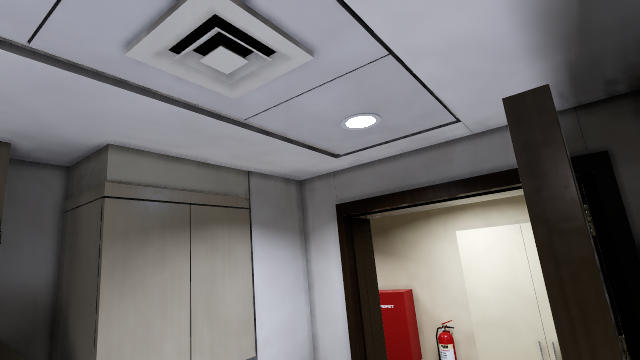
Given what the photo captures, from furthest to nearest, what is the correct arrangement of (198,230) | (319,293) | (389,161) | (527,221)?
(527,221) → (319,293) → (389,161) → (198,230)

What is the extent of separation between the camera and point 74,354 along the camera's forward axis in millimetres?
1133

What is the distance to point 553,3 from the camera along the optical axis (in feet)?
2.313

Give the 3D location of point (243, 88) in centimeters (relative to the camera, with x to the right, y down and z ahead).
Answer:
(-20.3, -24.3, 90.0)

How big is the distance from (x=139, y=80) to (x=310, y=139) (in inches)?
26.69

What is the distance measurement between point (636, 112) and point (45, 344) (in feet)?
7.441

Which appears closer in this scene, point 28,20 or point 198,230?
point 28,20

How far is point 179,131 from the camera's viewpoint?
1170mm

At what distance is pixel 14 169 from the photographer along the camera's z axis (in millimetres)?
1273

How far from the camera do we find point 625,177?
3.846ft

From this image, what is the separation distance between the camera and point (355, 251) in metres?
1.819

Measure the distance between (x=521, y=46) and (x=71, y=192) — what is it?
1642 mm

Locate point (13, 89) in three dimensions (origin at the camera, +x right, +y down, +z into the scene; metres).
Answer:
(-0.751, -0.222, 0.830)

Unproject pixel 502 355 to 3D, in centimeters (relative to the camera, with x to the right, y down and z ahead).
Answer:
(156.9, 150.9, 291.0)

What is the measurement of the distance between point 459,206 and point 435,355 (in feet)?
5.057

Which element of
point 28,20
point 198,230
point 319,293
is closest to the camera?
point 28,20

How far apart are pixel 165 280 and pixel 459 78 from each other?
1.221 meters

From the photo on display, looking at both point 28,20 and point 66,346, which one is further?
point 66,346

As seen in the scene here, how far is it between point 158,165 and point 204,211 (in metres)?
0.267

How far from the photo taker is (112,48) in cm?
72.1

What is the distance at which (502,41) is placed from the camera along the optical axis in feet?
2.696

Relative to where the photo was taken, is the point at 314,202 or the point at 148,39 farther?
the point at 314,202

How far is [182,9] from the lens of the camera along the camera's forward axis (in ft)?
2.003
